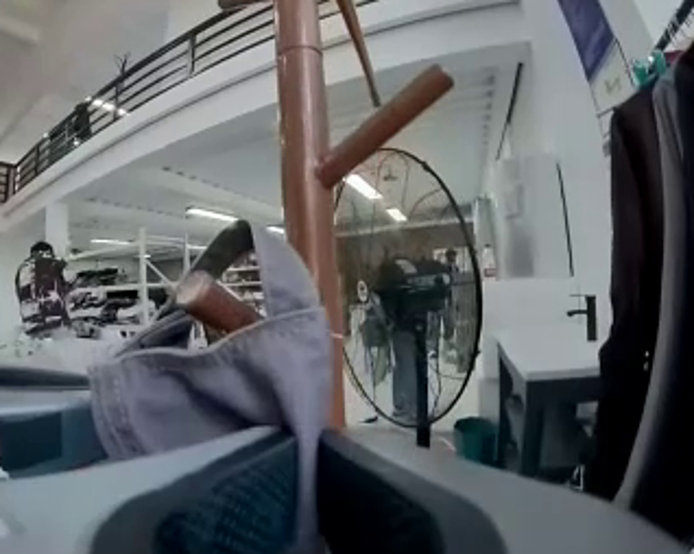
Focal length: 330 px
* **pole pixel:** (304, 127)
